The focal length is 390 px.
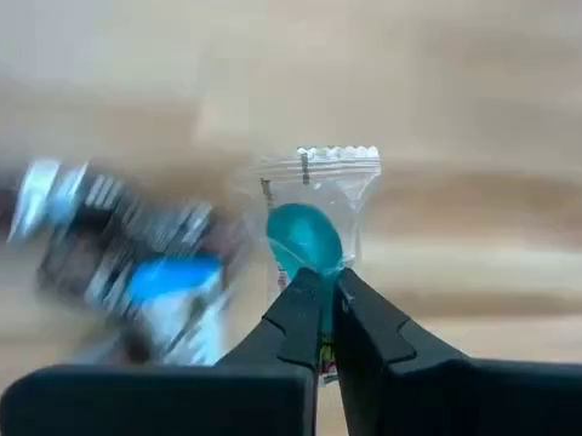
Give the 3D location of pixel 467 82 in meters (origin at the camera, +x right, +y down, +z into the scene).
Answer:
(0.097, -0.074, 0.215)

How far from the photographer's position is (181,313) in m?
0.17

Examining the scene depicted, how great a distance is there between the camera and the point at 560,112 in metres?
0.23

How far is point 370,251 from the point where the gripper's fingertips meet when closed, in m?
0.10

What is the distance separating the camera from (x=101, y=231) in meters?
0.16

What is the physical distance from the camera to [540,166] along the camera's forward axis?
0.23m

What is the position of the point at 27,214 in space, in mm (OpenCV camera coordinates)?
(-103, -1, 152)

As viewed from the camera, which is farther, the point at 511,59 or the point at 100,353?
the point at 511,59

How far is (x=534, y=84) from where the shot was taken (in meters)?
0.23

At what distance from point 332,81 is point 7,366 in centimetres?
19.5

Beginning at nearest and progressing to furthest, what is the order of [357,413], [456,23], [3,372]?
[357,413]
[3,372]
[456,23]

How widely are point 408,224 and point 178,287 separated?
0.12 meters

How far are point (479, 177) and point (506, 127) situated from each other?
0.03 m

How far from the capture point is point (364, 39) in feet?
0.65

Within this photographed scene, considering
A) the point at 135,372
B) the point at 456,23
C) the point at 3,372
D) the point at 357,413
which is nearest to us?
the point at 135,372

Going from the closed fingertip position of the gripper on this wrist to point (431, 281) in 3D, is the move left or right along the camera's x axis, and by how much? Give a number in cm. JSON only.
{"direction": "right", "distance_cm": 6.8}

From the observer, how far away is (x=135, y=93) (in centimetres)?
17.1

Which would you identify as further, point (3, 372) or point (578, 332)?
point (578, 332)

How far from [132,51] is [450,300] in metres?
0.21

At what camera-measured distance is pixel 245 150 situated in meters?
0.19

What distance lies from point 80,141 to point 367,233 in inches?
5.58

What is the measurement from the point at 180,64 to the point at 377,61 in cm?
9.8

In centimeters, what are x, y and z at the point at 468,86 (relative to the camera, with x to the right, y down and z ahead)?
(9.8, -7.2, 21.6)

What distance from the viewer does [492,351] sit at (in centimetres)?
23.3

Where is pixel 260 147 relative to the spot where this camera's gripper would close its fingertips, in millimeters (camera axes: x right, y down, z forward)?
(-24, -54, 78)

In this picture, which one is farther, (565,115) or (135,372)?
(565,115)

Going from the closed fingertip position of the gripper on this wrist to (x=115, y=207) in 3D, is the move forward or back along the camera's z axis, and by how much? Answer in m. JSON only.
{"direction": "forward", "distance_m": 0.051}
